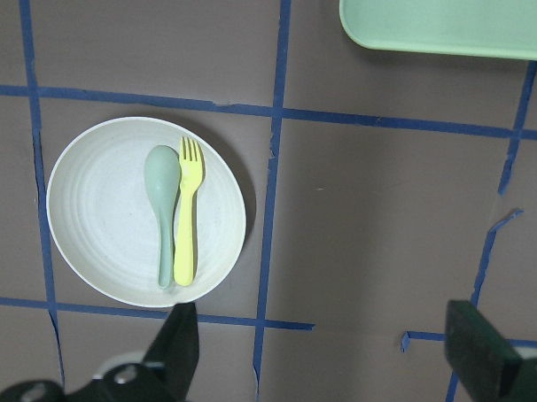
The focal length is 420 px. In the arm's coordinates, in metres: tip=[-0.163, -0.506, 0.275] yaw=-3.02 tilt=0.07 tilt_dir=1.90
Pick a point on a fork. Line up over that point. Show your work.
Fork: pixel (190, 150)
Going straight down, the gripper lands at: (303, 175)
Offset right in the image ≈ -0.112 m
Offset up in the image ≈ 0.029 m
Image right, in the arm's axes = (cos(yaw), sin(yaw)) = (cos(-3.02), sin(-3.02)) = (-0.993, -0.121)
Image up, in the arm's axes = (-sin(yaw), cos(yaw)) = (0.121, -0.993)
Move = offset right × image right + offset up × image up = -0.112 × (-0.993, -0.121) + 0.029 × (0.121, -0.993) = (0.115, -0.015) m
New position = tip + move = (-0.163, -0.506) + (0.115, -0.015) = (-0.048, -0.521) m
Length of the move = √(0.115² + (-0.015)²) = 0.116 m
Lined up before the move (within 0.02 m)? 0.116 ≥ 0.02, so no
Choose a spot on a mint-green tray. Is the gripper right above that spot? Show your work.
Mint-green tray: pixel (494, 28)
Going straight down, the gripper lands at: (303, 175)
Offset right in the image ≈ 0.178 m
Offset up in the image ≈ 0.135 m
Image right, in the arm's axes = (cos(yaw), sin(yaw)) = (cos(-3.02), sin(-3.02)) = (-0.993, -0.121)
Image up, in the arm's axes = (-sin(yaw), cos(yaw)) = (0.121, -0.993)
Move = offset right × image right + offset up × image up = 0.178 × (-0.993, -0.121) + 0.135 × (0.121, -0.993) = (-0.160, -0.156) m
New position = tip + move = (-0.163, -0.506) + (-0.160, -0.156) = (-0.323, -0.662) m
Length of the move = √((-0.160)² + (-0.156)²) = 0.223 m
Lined up (within 0.02 m)? 0.223 ≥ 0.02, so no
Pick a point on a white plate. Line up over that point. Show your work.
White plate: pixel (103, 226)
Going straight down, the gripper lands at: (303, 175)
Offset right in the image ≈ -0.213 m
Offset up in the image ≈ -0.051 m
Image right, in the arm's axes = (cos(yaw), sin(yaw)) = (cos(-3.02), sin(-3.02)) = (-0.993, -0.121)
Image up, in the arm's axes = (-sin(yaw), cos(yaw)) = (0.121, -0.993)
Move = offset right × image right + offset up × image up = -0.213 × (-0.993, -0.121) + (-0.051) × (0.121, -0.993) = (0.205, 0.076) m
New position = tip + move = (-0.163, -0.506) + (0.205, 0.076) = (0.042, -0.430) m
Length of the move = √(0.205² + 0.076²) = 0.219 m
Lined up before the move (within 0.02 m)? 0.219 ≥ 0.02, so no
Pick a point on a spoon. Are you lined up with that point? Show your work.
Spoon: pixel (162, 173)
Going straight down, the gripper lands at: (303, 175)
Offset right in the image ≈ -0.140 m
Offset up in the image ≈ 0.007 m
Image right, in the arm's axes = (cos(yaw), sin(yaw)) = (cos(-3.02), sin(-3.02)) = (-0.993, -0.121)
Image up, in the arm's axes = (-sin(yaw), cos(yaw)) = (0.121, -0.993)
Move = offset right × image right + offset up × image up = -0.140 × (-0.993, -0.121) + 0.007 × (0.121, -0.993) = (0.140, 0.010) m
New position = tip + move = (-0.163, -0.506) + (0.140, 0.010) = (-0.023, -0.496) m
Length of the move = √(0.140² + 0.010²) = 0.140 m
Lined up (within 0.02 m)? 0.140 ≥ 0.02, so no
